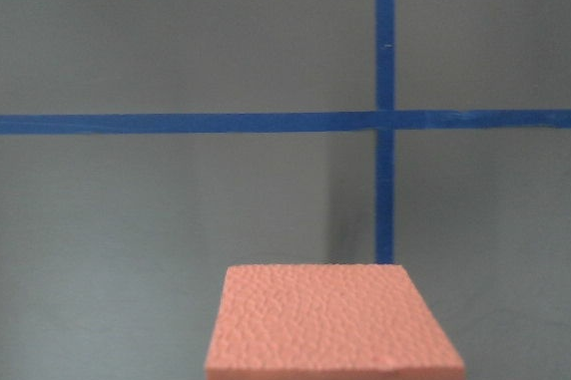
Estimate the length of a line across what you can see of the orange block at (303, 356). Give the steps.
Real span ≈ 6.1 cm
Endpoints: (208, 356), (458, 356)
Span in pixels = 458 − 208 = 250 px
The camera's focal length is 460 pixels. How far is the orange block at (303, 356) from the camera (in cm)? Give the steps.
Depth = focal length × real span ÷ span in pixels = 460 × 6.1 ÷ 250 = 11.2 cm
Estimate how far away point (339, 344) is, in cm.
11.7
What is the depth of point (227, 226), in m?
0.247
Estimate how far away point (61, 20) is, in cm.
23.4
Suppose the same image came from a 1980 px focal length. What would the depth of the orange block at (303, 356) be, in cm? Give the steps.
Depth = focal length × real span ÷ span in pixels = 1980 × 6.1 ÷ 250 = 48.3 cm
